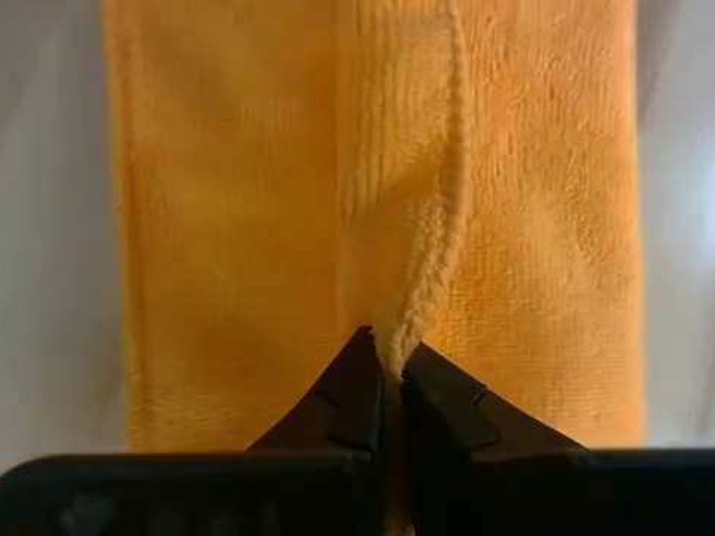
What's the camera depth reading for the spot at pixel (487, 304), in cm? Answer: 13.5
I need to know which of the spot at pixel (329, 381) and the spot at pixel (259, 250) is farther from the camera. Answer: spot at pixel (259, 250)
Check: the spot at pixel (478, 212) nearer than 30 cm to camera? Answer: Yes
